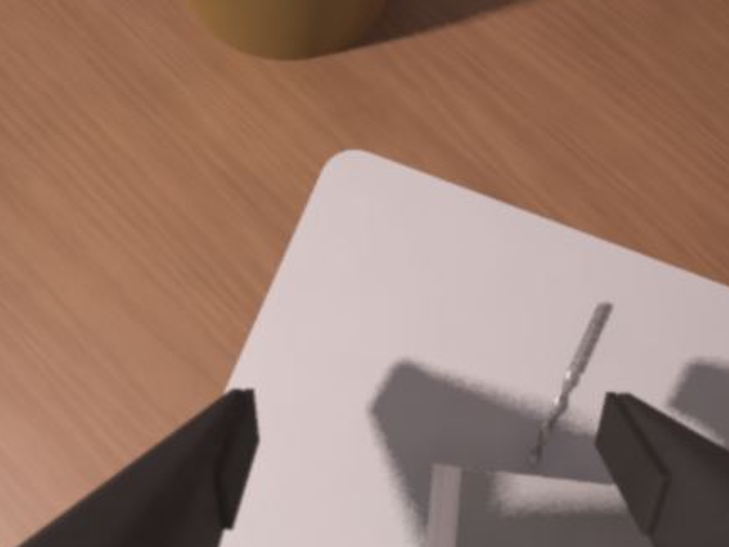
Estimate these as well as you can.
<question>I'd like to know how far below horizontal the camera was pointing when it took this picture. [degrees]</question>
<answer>72°</answer>
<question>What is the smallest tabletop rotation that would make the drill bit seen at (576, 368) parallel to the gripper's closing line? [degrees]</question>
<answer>62°</answer>
